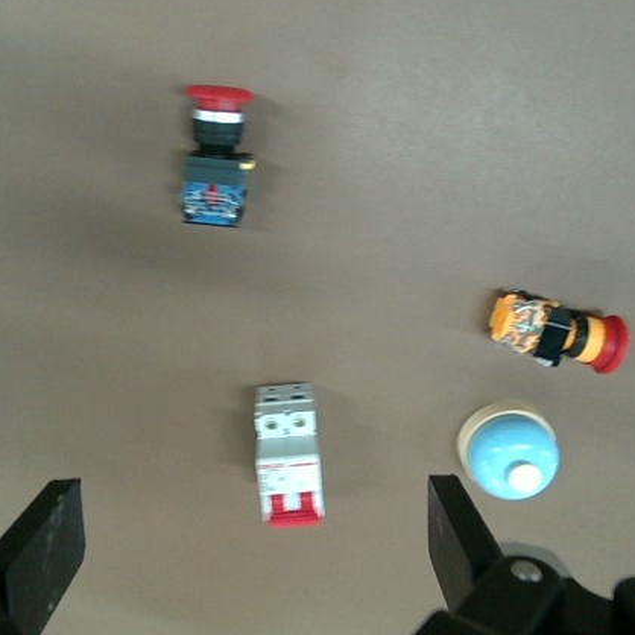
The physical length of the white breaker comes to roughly 86 mm.
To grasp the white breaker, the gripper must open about 36 mm.
